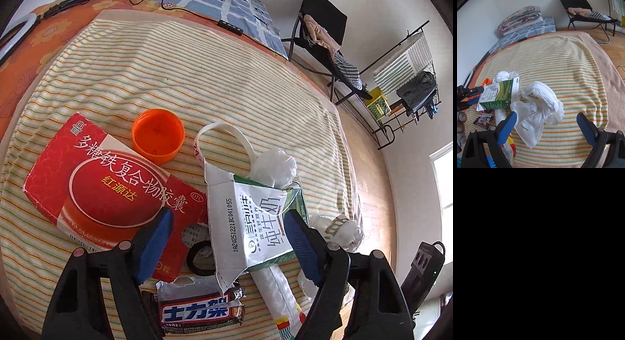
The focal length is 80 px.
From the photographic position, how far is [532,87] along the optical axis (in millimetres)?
115

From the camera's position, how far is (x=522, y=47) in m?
0.359

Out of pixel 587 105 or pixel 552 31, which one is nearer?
pixel 587 105

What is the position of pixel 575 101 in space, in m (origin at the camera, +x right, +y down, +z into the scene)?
(0.071, 0.035, 0.152)

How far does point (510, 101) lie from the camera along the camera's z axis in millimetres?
165

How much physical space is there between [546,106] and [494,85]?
16.6cm

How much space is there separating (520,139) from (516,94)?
0.341 feet

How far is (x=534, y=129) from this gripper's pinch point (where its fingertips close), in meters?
0.044

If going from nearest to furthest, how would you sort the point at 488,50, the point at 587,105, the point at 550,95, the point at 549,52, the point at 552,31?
the point at 550,95 → the point at 587,105 → the point at 549,52 → the point at 552,31 → the point at 488,50

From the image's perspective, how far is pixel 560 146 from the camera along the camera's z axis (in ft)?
0.365

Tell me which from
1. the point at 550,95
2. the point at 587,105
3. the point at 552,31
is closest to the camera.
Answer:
the point at 550,95

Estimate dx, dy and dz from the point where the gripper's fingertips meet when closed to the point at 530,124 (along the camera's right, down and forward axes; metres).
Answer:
(-0.029, 0.028, 0.006)

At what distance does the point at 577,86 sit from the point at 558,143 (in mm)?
131

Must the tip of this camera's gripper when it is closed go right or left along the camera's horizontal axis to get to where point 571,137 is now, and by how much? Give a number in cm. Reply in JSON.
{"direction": "right", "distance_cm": 4.7}

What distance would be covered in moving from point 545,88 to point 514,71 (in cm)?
15.6

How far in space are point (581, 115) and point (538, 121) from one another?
7.4 centimetres

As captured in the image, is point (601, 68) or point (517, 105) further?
point (601, 68)

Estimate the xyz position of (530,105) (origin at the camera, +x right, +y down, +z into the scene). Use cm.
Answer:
(-1.8, 3.6, 12.6)

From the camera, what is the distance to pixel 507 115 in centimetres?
17.8

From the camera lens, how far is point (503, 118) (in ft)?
0.540

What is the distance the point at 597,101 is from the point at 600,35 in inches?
54.51

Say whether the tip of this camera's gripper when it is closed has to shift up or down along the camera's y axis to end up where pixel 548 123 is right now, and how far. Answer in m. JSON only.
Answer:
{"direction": "down", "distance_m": 0.024}

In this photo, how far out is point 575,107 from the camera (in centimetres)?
14.4

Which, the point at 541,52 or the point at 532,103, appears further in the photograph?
the point at 541,52

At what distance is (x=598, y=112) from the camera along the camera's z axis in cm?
11.8

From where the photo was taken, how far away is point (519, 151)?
122mm

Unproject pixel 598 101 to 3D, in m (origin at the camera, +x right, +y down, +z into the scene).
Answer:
(0.119, 0.035, 0.129)
